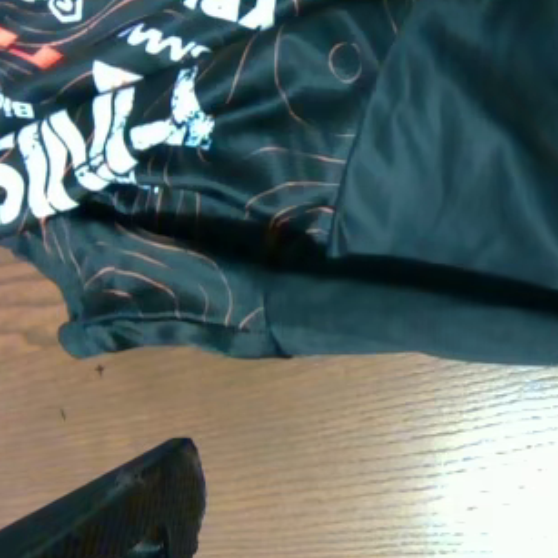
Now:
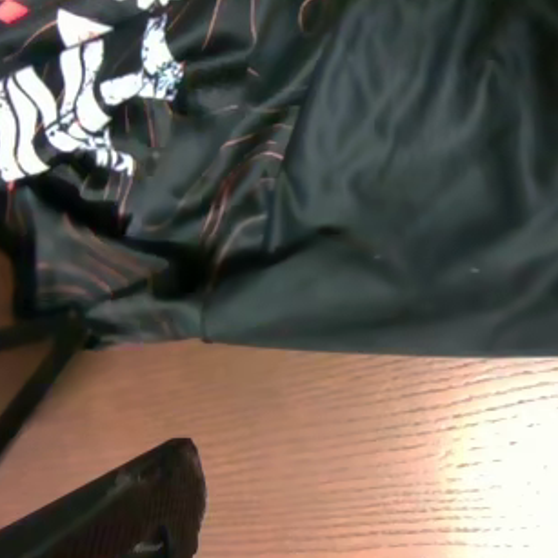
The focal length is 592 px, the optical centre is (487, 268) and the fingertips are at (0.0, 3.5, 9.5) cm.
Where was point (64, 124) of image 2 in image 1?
[93, 166]
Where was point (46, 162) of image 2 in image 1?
[76, 200]
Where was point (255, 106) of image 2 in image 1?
[290, 150]
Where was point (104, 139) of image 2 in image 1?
[131, 179]
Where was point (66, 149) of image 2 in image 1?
[94, 189]
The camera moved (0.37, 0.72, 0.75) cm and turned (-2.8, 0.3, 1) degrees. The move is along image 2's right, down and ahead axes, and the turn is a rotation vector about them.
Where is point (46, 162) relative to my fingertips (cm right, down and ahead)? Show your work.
Same point in image 1: (76, 200)
Lens distortion: small, but the parallax is too slight for a reliable depth
Depth by eye ≈ 25.9 cm
Right of the camera ≈ -19.6 cm
Down from the camera ≈ -4.7 cm
Offset = (right, down, depth) − fingertips = (-19.6, -4.7, 25.9) − (0.0, 3.5, 9.5) = (-19.6, -8.2, 16.4) cm
Between the fingers? no
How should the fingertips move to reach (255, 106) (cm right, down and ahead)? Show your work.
Same point in image 1: (290, 150)
Lens distortion: too large to triangulate
Depth by eye ≈ 24.6 cm
Right of the camera = (x − centre x) × depth ÷ focal length = (255 − 487) × 24.6 ÷ 592 = -9.6 cm
Down from the camera = (y − centre y) × depth ÷ focal length = (106 − 268) × 24.6 ÷ 592 = -6.7 cm
Offset = (right, down, depth) − fingertips = (-9.6, -6.7, 24.6) − (0.0, 3.5, 9.5) = (-9.6, -10.2, 15.1) cm
Between the fingers? no
